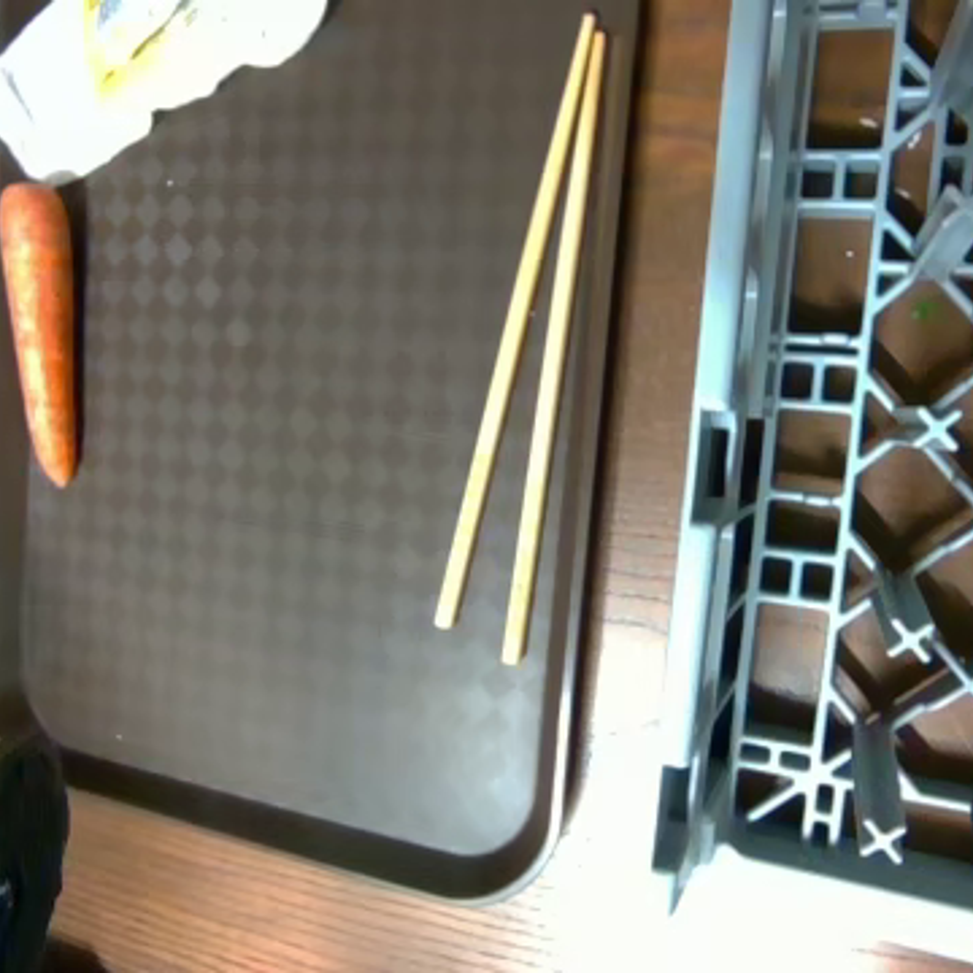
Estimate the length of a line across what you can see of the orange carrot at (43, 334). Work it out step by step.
True size ≈ 13.5 cm
Opposite edges: (29, 186), (59, 484)
Apparent size = √((59 - 29)² + (484 - 186)²) = 300 px
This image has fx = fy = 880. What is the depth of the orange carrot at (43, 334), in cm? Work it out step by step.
Depth = focal length · true size / apparent size = 880 · 13.5 / 300 = 39.6 cm
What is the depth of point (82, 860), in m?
0.436
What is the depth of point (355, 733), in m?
0.377
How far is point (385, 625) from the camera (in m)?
0.368
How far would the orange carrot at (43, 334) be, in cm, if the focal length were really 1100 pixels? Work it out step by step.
Depth = focal length · true size / apparent size = 1100 · 13.5 / 300 = 49.5 cm
